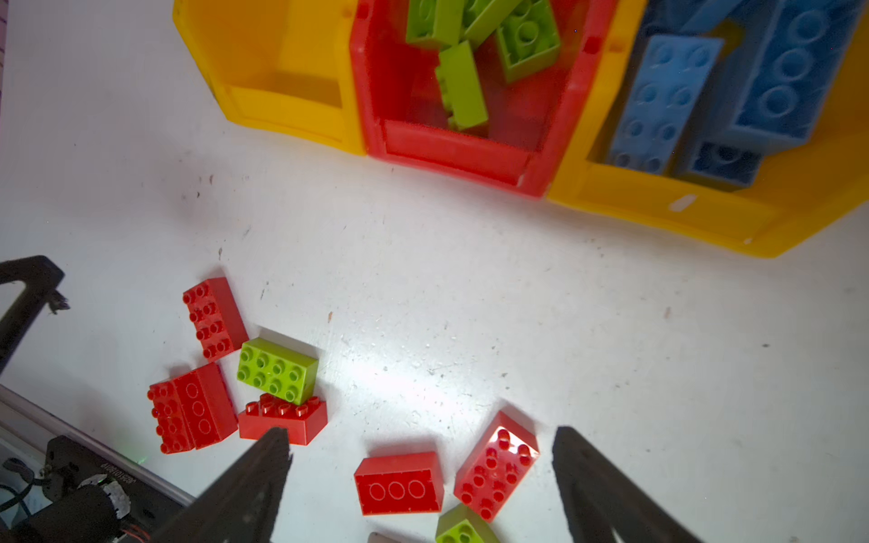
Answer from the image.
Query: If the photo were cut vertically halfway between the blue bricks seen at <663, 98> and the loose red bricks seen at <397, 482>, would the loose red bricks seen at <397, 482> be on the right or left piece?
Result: left
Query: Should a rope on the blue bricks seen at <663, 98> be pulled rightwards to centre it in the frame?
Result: no
